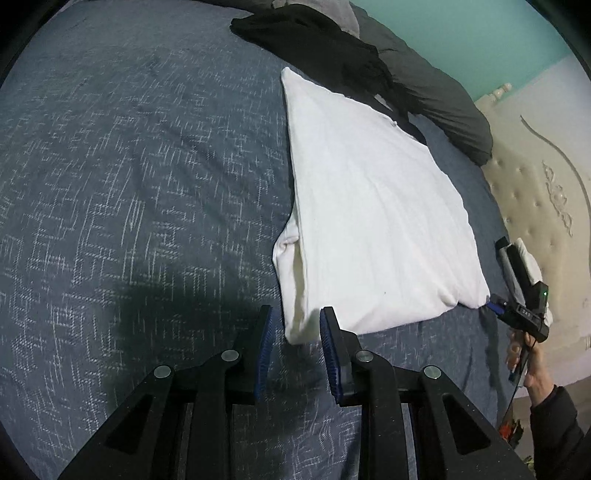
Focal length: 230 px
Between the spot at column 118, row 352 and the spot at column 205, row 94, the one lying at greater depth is the spot at column 205, row 94.
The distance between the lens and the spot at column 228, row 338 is 122 millimetres.
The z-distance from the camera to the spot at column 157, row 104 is 148 millimetres.
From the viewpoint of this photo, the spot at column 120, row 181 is 115 millimetres away.
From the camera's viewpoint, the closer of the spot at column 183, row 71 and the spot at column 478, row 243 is the spot at column 183, row 71.
